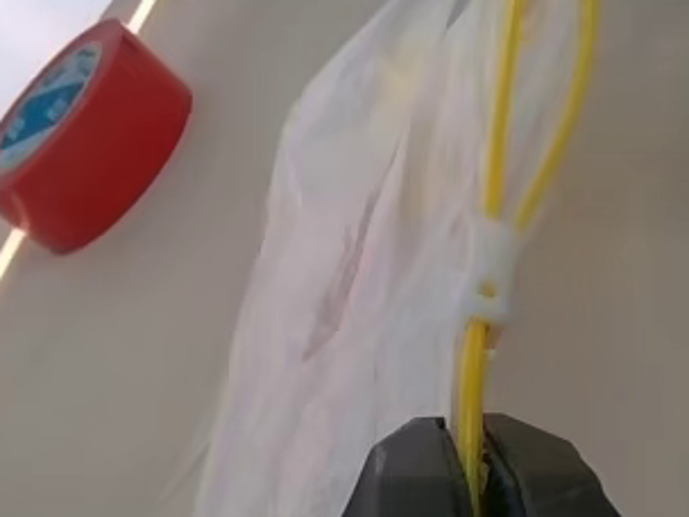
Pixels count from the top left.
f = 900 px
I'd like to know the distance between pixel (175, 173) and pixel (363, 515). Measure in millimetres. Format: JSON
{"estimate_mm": 381}
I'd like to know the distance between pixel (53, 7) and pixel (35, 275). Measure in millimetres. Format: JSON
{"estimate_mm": 389}
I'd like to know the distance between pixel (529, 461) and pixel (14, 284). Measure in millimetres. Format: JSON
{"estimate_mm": 476}
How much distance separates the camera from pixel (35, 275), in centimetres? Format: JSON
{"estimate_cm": 49.2}
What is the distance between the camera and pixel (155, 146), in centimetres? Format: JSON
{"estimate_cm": 44.8}
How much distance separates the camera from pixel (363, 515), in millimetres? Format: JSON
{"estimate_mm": 72}
